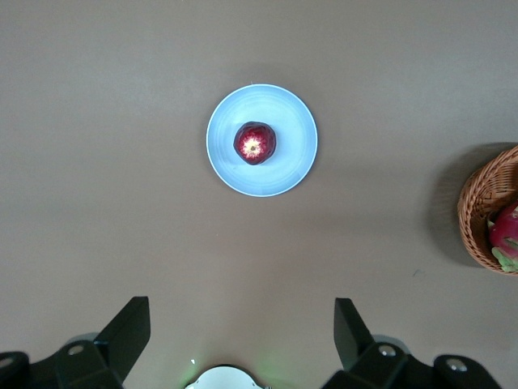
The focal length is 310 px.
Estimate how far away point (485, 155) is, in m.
0.583
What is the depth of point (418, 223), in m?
0.618
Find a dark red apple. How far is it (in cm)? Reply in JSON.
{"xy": [254, 141], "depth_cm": 50.5}
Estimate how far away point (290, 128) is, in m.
0.573
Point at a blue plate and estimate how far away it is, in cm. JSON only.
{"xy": [270, 104], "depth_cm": 56.4}
